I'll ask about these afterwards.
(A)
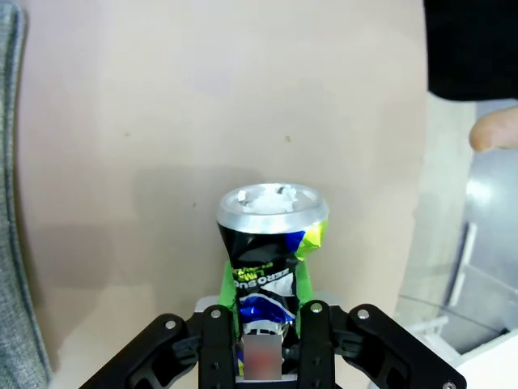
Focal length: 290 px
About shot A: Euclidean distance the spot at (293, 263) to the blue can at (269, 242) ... 1.5 cm
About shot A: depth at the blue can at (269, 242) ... 11.0 cm
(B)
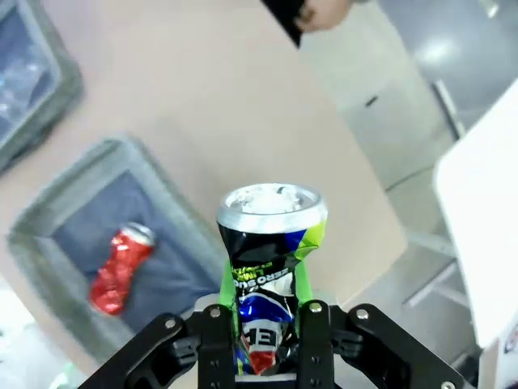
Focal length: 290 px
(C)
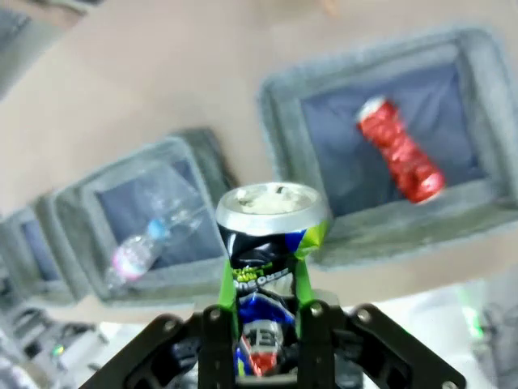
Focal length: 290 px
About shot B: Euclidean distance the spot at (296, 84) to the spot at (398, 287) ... 158.1 cm
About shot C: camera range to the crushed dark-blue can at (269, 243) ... 11.1 cm
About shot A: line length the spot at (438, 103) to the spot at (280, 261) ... 140.8 cm
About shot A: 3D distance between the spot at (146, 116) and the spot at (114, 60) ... 3.8 cm
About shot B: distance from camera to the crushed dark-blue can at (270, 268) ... 11.4 cm
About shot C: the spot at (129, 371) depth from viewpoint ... 7.9 cm
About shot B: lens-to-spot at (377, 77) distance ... 140.4 cm
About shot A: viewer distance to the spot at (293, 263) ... 11.7 cm
